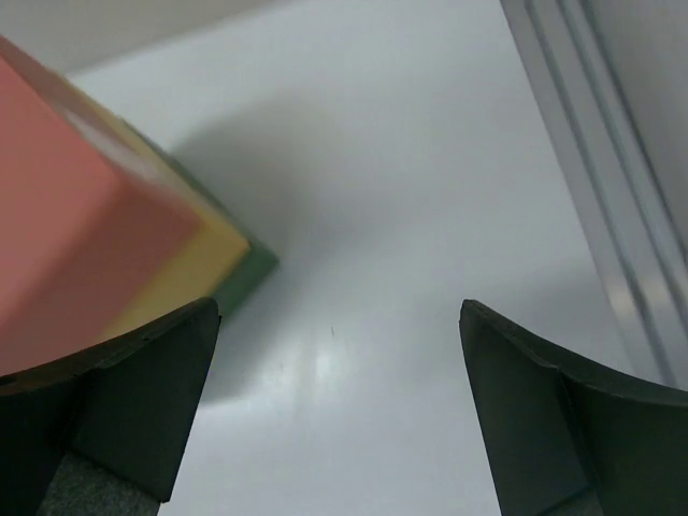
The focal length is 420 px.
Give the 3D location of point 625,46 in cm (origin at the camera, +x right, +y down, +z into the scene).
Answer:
(26.1, -20.0, 40.2)

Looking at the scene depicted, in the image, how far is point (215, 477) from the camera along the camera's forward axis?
37.8 centimetres

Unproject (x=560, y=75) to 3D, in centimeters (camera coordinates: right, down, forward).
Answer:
(20.8, -18.0, 41.9)

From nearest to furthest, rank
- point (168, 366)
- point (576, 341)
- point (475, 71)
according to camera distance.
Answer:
point (168, 366) → point (576, 341) → point (475, 71)

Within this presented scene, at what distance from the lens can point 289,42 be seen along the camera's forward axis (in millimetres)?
457

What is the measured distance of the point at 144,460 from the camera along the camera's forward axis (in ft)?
0.326

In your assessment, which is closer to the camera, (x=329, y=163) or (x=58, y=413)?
(x=58, y=413)

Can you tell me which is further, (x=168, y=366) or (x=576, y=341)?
(x=576, y=341)

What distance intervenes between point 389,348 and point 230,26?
0.376m

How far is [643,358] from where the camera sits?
13.70 inches

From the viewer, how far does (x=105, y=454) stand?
0.084 metres

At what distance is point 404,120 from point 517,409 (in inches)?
14.37

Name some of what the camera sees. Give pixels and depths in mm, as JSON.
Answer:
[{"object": "box", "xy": [97, 238], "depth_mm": 196}]

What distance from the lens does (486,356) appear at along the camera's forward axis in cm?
11.9

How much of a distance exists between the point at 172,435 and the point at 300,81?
16.00 inches

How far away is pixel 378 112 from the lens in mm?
426

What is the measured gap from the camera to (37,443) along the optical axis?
6.6cm

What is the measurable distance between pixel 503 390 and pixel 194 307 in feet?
0.304
